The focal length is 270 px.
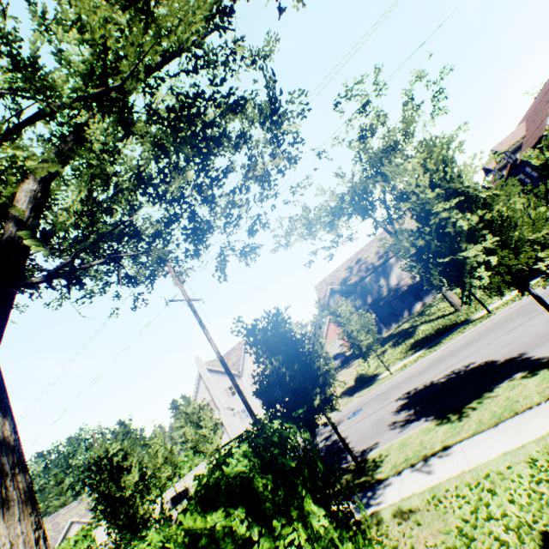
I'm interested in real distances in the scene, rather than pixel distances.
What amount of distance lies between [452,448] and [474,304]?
17263mm

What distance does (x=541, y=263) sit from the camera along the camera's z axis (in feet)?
22.0

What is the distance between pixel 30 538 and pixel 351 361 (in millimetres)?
35688

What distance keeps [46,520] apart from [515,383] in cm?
7059

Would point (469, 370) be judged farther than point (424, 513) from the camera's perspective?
Yes

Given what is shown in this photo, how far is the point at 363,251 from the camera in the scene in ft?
132

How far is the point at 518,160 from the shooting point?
32.0 meters

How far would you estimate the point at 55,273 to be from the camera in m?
4.98

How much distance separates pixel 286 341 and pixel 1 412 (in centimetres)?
758

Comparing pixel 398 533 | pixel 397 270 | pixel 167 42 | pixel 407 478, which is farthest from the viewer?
pixel 397 270

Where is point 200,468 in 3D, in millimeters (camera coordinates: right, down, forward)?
(-10517, 27538, 38906)

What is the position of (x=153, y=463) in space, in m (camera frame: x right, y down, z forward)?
(-11.40, 17.76, 25.78)

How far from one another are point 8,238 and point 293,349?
793 cm

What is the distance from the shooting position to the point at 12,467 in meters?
2.40

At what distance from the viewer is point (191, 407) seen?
82.3ft

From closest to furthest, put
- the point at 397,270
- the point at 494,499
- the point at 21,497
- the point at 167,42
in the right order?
the point at 21,497 → the point at 167,42 → the point at 494,499 → the point at 397,270

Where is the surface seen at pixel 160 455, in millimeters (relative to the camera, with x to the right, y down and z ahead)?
(-10863, 17257, 26234)

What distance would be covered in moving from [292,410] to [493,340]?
993 cm

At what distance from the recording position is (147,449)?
26.6 metres

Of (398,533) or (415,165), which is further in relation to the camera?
(415,165)

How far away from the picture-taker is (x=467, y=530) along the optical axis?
478 centimetres

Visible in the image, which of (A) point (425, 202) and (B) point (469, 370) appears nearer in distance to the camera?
(A) point (425, 202)

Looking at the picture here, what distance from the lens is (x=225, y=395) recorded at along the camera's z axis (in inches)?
1571
